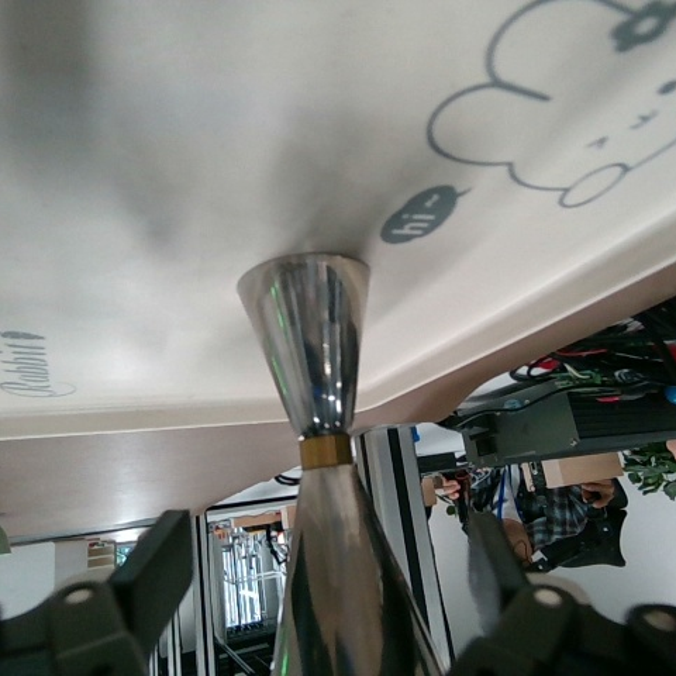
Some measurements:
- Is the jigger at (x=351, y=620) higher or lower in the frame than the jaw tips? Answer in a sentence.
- The jigger at (x=351, y=620) is lower in the frame.
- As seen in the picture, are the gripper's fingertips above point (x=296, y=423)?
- No.
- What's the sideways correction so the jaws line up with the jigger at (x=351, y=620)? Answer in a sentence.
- I need to move sideways to line up with the jigger at (x=351, y=620), and the move is 0.8 centimetres to the right.
